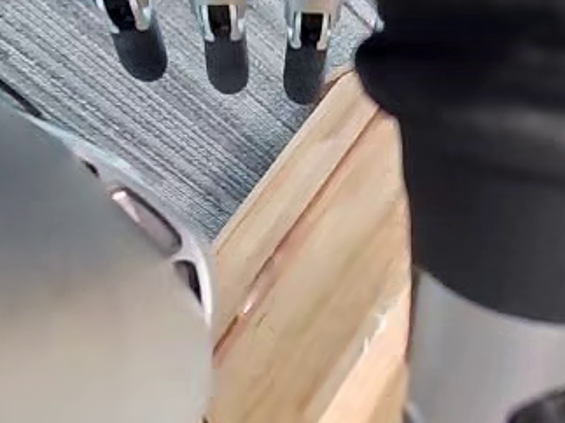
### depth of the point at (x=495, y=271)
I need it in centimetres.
5.8cm

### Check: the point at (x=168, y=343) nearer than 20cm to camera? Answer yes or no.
Yes

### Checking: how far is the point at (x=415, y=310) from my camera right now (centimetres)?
7.2cm

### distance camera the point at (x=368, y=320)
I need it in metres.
0.248m

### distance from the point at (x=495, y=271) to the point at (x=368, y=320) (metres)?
0.195m

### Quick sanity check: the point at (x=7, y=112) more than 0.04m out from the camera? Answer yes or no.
Yes

